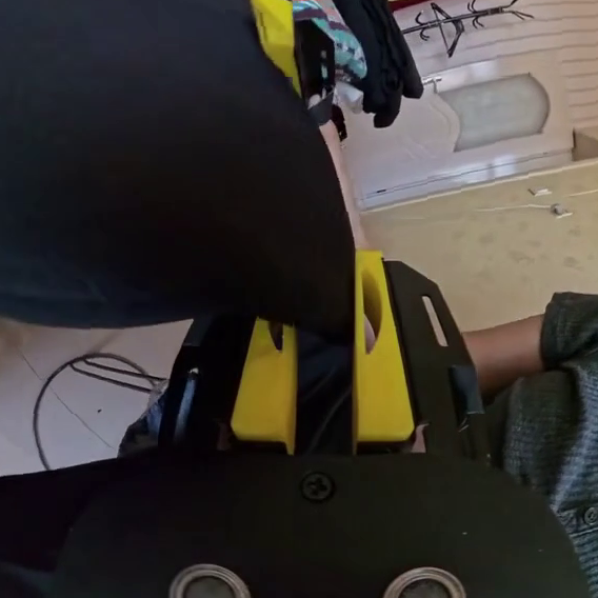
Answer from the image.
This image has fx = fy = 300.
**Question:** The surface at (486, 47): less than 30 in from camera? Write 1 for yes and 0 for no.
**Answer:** 0

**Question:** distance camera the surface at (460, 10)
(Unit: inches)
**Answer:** I'd estimate 52.8 in.

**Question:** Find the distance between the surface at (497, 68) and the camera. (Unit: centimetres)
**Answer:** Roughly 160.0 cm.

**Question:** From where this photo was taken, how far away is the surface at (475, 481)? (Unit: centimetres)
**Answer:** Looks like 4.7 cm.

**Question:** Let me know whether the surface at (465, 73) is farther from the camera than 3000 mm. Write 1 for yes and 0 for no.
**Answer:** 0

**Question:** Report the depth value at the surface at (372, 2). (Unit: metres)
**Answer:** Estimated at 0.605 m.

